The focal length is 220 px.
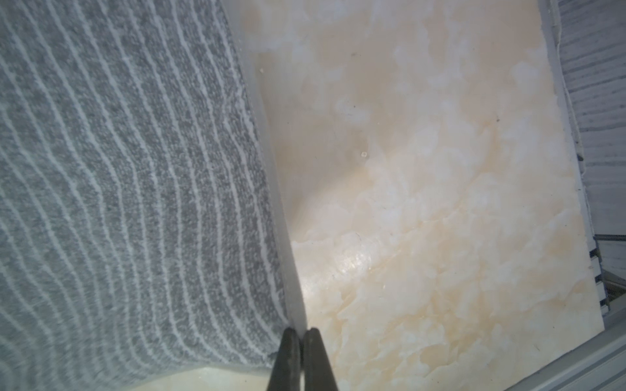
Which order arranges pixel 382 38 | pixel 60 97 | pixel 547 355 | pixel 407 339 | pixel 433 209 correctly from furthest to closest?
pixel 547 355 → pixel 407 339 → pixel 433 209 → pixel 382 38 → pixel 60 97

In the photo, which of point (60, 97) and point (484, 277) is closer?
point (60, 97)

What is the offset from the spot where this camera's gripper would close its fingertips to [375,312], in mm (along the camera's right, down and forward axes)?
(52, 31, 83)

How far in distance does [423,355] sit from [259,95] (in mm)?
234

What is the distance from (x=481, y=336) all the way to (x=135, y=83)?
0.996 ft

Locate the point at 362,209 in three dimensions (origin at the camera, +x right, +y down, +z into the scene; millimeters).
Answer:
(38, 3, 160)

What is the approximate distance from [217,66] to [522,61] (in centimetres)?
20.2

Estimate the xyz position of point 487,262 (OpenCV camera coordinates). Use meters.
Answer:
(0.146, 0.044, 0.180)

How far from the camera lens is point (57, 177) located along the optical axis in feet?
0.37

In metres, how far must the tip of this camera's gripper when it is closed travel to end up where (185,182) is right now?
0.10

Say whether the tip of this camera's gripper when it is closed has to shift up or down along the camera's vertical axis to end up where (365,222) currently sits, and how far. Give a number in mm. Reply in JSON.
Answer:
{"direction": "up", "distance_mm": 39}

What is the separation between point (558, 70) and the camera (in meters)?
0.15

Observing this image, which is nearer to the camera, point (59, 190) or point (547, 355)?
point (59, 190)

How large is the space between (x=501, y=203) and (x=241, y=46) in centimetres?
21.2

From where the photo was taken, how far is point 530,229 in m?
0.18

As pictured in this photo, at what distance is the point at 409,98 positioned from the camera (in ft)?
0.49

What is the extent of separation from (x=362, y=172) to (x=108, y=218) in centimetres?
15.1

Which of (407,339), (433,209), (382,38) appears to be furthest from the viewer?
(407,339)

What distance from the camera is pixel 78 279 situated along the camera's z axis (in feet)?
0.39

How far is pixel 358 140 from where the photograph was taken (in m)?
0.15

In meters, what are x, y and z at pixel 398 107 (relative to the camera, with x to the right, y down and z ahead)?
(0.060, -0.061, 0.148)

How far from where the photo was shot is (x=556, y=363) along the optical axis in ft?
0.69

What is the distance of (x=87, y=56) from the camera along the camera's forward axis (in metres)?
0.11

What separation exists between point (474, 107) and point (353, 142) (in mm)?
89

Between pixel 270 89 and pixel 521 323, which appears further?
pixel 521 323

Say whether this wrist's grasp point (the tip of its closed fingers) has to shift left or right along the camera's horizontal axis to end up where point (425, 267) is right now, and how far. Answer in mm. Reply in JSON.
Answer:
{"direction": "right", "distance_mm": 91}

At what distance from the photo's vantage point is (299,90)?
0.458ft
